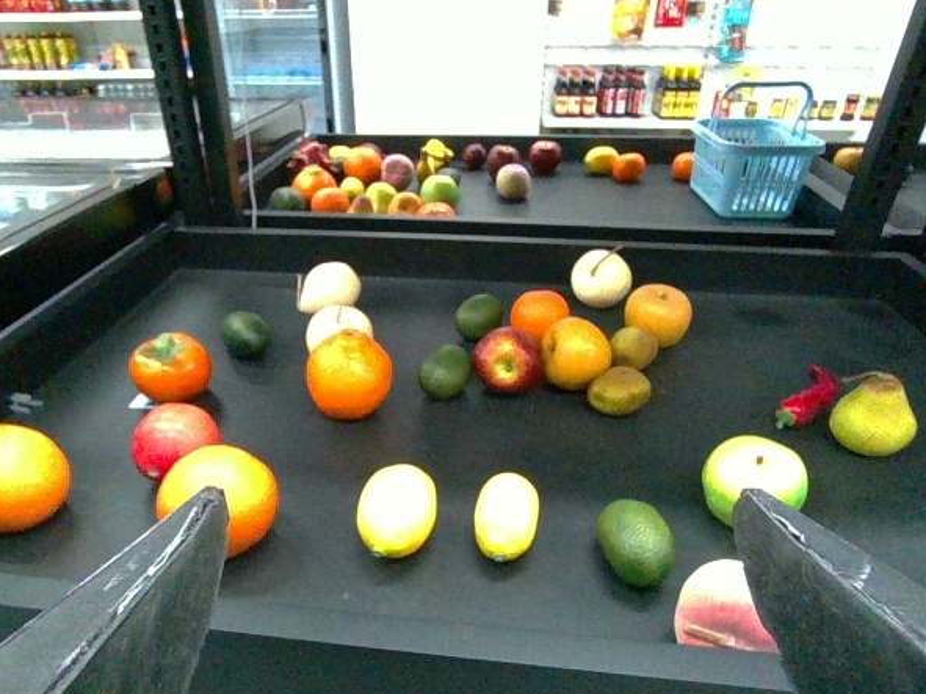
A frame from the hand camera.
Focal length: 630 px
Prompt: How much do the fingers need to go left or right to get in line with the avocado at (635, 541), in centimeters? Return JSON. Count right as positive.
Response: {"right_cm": 15.8}

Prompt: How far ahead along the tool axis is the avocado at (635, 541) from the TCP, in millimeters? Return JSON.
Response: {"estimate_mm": 286}

